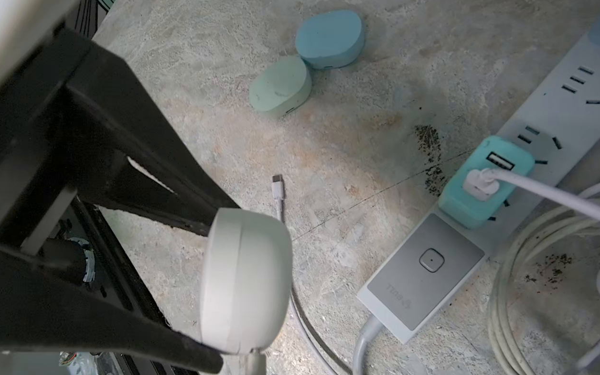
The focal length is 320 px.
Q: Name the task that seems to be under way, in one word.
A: Charging
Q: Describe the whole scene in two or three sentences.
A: A black gripper holds a rounded white case above a mottled, stone-patterned surface. A blue case and a pale green case lie near the top, and a white cable with an exposed connector lies in the middle. On the right is a white and grey power strip with a turquoise USB adapter plugged into it and a coiled white cable nearby.
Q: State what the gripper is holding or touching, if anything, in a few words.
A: A rounded white case
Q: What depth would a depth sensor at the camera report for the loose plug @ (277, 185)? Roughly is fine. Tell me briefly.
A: Roughly 0.30 meters.
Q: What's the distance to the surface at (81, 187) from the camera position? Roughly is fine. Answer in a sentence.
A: I'd estimate 0.12 meters.
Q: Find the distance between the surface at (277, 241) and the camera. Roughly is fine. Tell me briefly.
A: 0.09 meters or so.
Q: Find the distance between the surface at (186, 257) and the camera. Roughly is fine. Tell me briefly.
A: Around 0.32 meters.
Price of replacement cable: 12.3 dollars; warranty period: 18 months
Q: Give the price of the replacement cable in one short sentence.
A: The replacement cable costs 12.3 dollars.
